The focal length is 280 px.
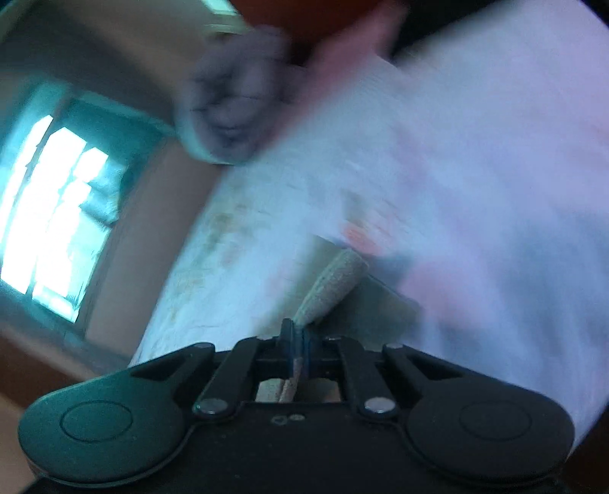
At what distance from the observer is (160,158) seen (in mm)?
1559

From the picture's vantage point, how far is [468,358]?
4.85 inches

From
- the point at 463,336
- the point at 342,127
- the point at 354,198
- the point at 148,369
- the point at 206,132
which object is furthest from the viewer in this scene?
the point at 206,132

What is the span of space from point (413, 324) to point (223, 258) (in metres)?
0.472

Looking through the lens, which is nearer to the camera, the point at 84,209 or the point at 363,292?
the point at 363,292

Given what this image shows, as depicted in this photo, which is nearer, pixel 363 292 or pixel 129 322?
pixel 363 292

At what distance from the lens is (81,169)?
148.1cm

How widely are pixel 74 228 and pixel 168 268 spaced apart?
0.794 meters

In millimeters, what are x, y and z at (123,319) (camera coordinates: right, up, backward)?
(-1207, -410, -1623)

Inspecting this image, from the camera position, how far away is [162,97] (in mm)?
1382

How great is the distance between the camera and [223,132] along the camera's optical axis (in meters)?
0.768

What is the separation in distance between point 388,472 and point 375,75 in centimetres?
51.0

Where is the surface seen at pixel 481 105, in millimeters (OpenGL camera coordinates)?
(153, 130, -179)

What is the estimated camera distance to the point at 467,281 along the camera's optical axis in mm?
144

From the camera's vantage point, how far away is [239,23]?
2.608 ft

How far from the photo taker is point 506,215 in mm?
136

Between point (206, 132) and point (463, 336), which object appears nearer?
point (463, 336)

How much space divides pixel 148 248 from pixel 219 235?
1178mm

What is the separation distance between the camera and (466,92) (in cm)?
20.0

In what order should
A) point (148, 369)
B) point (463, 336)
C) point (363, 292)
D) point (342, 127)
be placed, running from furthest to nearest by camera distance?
point (342, 127), point (363, 292), point (463, 336), point (148, 369)

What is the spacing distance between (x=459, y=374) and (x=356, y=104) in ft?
1.414

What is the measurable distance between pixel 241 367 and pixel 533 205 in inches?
6.65

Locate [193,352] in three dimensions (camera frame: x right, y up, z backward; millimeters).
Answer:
(-35, -30, -84)
